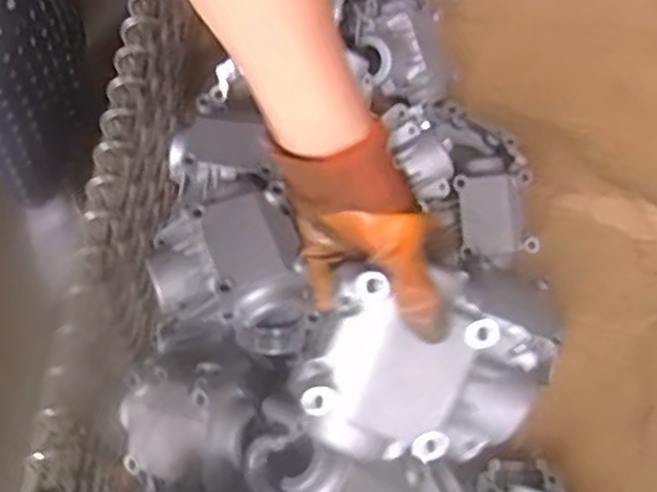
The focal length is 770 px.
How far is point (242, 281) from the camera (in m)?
0.696
